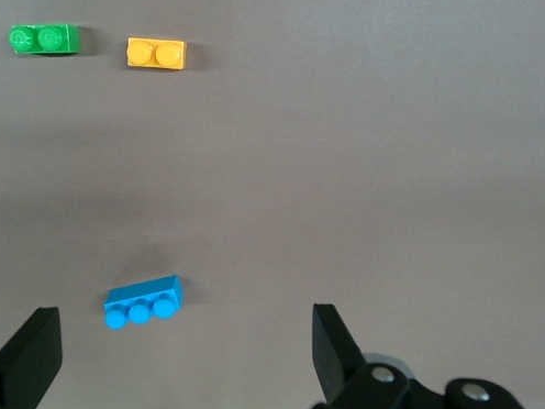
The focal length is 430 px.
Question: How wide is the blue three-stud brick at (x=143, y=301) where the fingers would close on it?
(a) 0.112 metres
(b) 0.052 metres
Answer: b

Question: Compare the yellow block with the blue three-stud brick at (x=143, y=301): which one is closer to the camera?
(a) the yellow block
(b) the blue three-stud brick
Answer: a

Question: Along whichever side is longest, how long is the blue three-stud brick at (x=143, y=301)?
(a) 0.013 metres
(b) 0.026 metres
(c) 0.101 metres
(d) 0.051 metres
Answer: c

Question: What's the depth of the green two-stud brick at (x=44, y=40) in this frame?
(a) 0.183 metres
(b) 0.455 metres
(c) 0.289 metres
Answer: b

